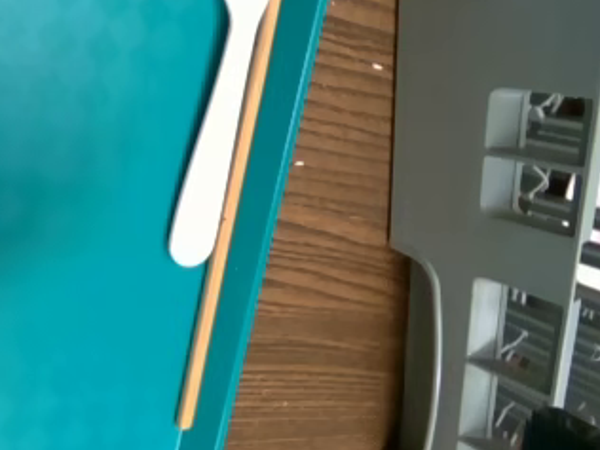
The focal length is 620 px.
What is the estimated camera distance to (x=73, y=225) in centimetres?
22.8

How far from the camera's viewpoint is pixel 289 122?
0.263m

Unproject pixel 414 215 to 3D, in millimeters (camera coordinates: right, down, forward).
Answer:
(60, -5, 338)

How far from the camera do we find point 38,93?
20.6cm

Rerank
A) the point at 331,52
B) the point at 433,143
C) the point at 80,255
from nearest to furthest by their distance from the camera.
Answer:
the point at 80,255 → the point at 331,52 → the point at 433,143

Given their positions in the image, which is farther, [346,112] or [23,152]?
[346,112]

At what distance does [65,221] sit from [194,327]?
0.268ft

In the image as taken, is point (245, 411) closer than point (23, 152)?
No

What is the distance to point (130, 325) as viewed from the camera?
25.6 cm

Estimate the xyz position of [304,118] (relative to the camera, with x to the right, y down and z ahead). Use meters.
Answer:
(0.001, -0.050, 0.292)

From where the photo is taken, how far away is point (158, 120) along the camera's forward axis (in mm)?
240

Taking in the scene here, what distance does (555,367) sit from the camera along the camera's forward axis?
0.303 meters

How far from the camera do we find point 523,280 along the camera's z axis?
12.25 inches

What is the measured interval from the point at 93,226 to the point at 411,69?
6.93 inches

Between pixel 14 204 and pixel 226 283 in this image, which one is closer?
pixel 14 204

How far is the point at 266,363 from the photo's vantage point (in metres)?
0.321

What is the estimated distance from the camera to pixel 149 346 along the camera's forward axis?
265 millimetres

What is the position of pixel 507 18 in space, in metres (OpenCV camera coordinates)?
(0.089, -0.090, 0.276)

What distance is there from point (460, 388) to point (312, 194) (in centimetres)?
12.8

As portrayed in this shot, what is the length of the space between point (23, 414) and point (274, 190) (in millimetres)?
138

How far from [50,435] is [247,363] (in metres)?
0.102

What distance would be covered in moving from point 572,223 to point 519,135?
0.153ft

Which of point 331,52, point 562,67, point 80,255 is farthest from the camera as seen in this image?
point 331,52
